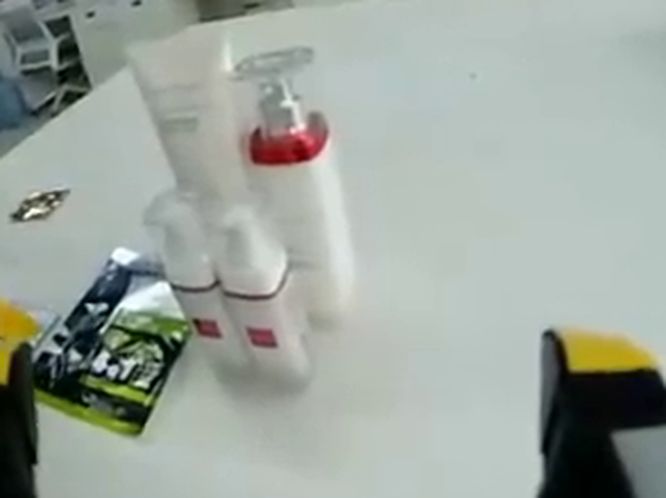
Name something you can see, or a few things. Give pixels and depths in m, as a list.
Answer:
- red collar (291,143): 0.228 m
- white squeeze tube (184,116): 0.229 m

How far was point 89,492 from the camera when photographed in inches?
8.56

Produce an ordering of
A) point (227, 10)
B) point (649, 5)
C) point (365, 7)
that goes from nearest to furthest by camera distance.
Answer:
point (649, 5), point (365, 7), point (227, 10)

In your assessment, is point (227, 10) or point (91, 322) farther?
point (227, 10)

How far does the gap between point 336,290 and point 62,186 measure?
16.01 inches

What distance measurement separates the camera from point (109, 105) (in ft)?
2.391

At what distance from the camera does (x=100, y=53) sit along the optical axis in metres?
2.612

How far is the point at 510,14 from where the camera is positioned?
2.508 ft

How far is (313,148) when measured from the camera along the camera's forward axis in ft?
0.754

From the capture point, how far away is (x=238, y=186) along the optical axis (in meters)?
0.251

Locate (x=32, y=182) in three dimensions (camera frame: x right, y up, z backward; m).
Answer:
(-0.395, 0.069, -0.535)

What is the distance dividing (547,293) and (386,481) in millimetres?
154

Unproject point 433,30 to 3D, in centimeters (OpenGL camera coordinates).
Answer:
(18.6, 37.5, -75.8)

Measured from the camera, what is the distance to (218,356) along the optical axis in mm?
258

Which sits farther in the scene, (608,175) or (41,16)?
(41,16)

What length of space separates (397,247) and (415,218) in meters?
0.036

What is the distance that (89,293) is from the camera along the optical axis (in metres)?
0.346

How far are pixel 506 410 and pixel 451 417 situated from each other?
29 mm
